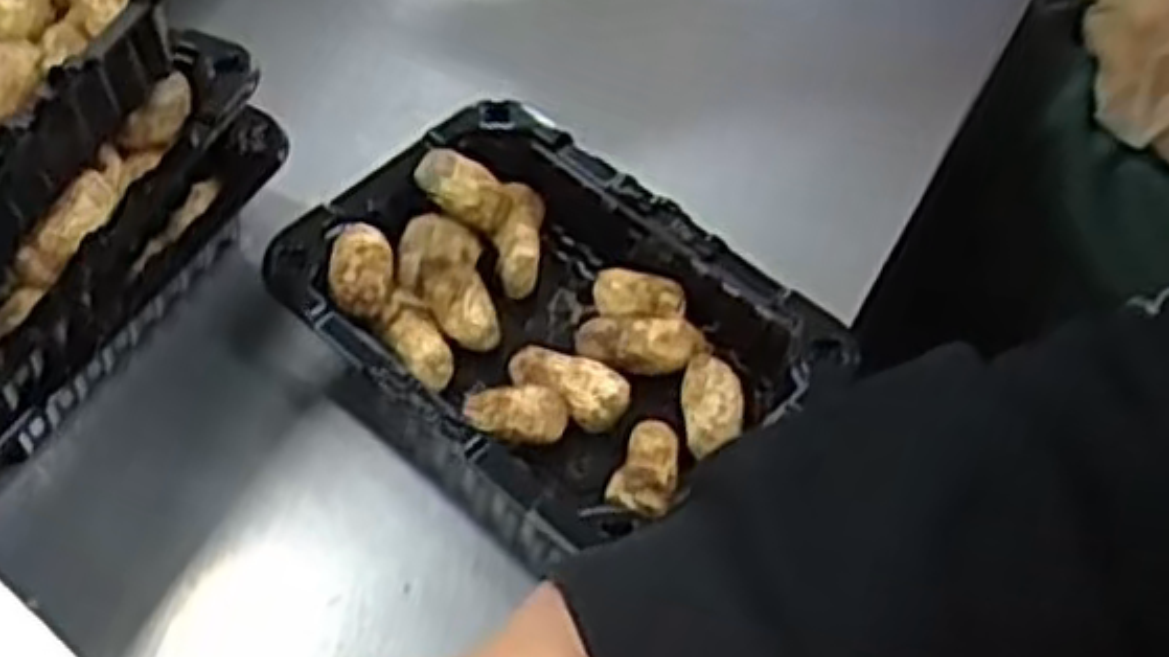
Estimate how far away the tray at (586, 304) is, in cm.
48.3
